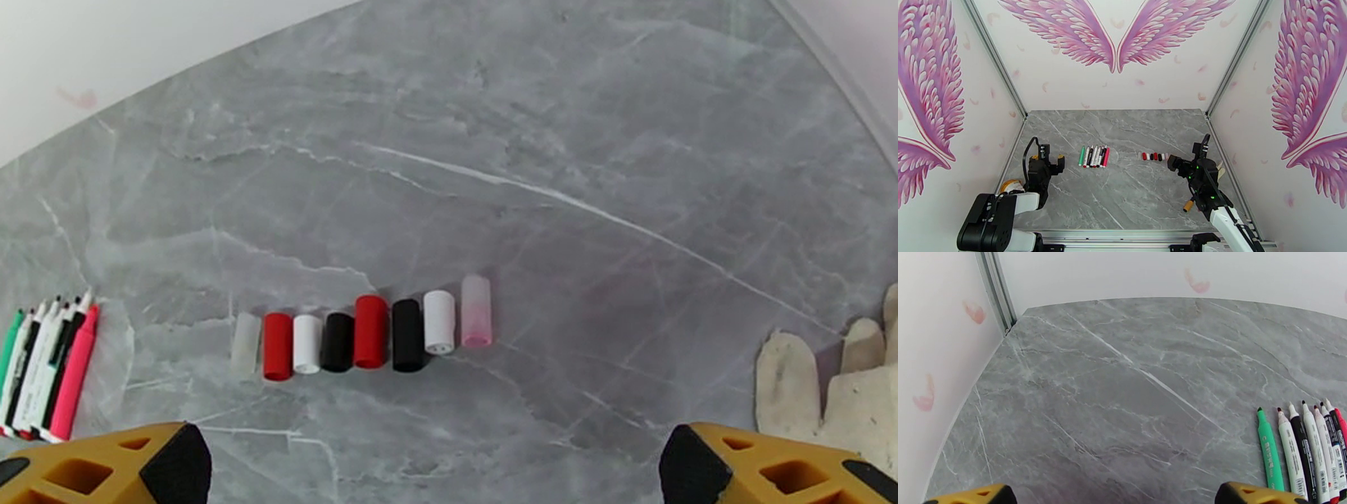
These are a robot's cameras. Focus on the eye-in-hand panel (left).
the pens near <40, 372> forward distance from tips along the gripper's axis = 17.2 cm
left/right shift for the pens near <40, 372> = 32.2 cm left
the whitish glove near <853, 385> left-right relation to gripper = Right
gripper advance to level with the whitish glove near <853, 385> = 5.1 cm
